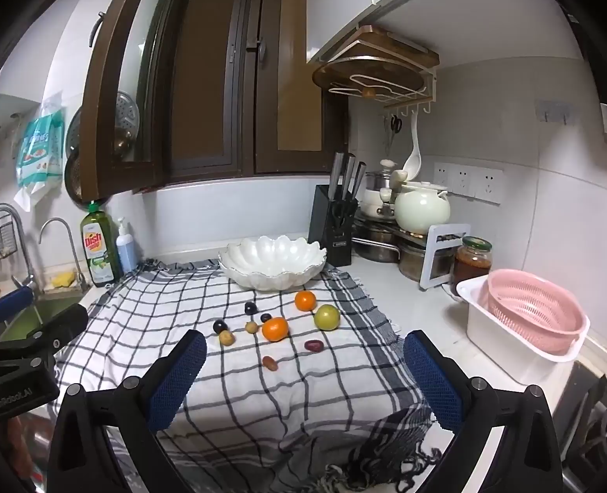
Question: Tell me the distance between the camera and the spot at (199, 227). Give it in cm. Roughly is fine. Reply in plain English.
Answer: About 72 cm.

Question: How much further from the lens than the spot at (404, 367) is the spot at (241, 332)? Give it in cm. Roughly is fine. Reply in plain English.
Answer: About 9 cm further away.

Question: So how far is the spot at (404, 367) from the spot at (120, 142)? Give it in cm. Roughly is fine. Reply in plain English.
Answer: ~87 cm

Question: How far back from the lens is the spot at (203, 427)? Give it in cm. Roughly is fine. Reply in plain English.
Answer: 23 cm.

